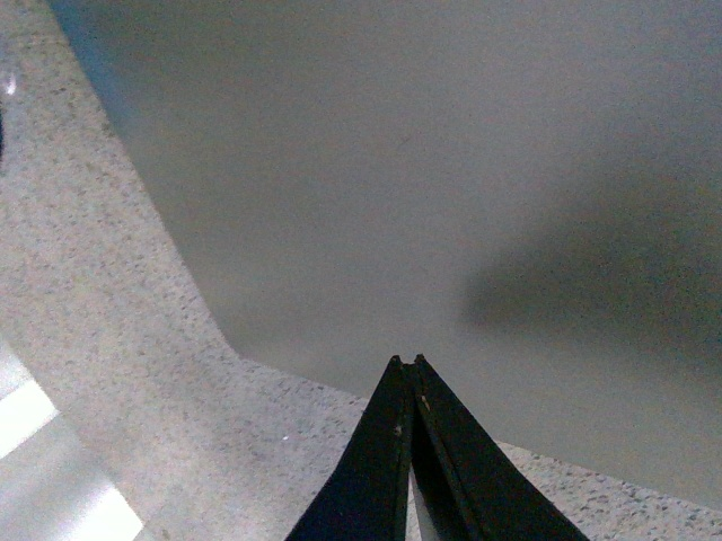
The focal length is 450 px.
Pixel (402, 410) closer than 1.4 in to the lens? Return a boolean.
False
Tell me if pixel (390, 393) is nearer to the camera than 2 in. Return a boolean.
False
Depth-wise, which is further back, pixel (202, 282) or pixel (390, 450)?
Pixel (202, 282).
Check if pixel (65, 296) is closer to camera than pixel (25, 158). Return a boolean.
False
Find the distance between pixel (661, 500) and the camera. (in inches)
6.3 in.
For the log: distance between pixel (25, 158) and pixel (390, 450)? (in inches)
10.0 in.
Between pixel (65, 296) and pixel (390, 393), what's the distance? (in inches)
10.7 in.
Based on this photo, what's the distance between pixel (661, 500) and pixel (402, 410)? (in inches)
5.6 in.
